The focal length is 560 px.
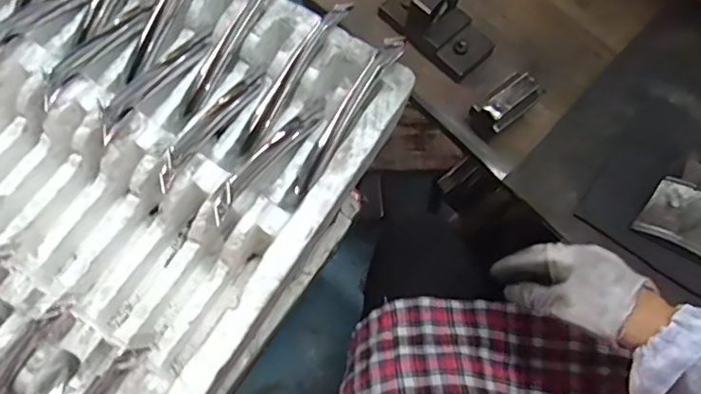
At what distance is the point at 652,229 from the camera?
23.24 inches

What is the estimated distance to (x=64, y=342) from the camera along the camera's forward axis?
1.414 ft

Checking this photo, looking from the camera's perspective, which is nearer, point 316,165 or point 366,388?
point 316,165

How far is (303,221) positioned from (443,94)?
0.27 m

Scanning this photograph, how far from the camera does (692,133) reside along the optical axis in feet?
2.15

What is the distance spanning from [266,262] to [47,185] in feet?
0.71

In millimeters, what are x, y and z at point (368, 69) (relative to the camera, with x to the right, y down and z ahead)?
(15, -116, 505)

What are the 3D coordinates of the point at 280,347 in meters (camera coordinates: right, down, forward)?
(-0.152, 0.318, 1.209)

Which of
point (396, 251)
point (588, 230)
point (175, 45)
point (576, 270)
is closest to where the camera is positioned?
point (576, 270)

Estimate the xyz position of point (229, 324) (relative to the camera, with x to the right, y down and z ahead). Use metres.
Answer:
(-0.097, 0.101, 0.447)

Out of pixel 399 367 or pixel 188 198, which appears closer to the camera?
pixel 188 198

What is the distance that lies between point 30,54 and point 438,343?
495mm

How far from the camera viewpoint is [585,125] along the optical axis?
0.63m

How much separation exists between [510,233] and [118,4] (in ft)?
1.64

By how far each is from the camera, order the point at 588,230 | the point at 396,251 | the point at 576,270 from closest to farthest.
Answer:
1. the point at 576,270
2. the point at 588,230
3. the point at 396,251

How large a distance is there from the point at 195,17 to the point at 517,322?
1.539 feet

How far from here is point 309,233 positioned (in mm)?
474

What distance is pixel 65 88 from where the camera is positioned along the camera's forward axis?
485 millimetres

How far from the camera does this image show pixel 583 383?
61.2cm

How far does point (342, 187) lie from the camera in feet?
1.59

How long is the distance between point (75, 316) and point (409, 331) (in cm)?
33.5

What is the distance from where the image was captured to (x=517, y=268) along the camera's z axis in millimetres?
529

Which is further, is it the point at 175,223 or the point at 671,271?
the point at 671,271
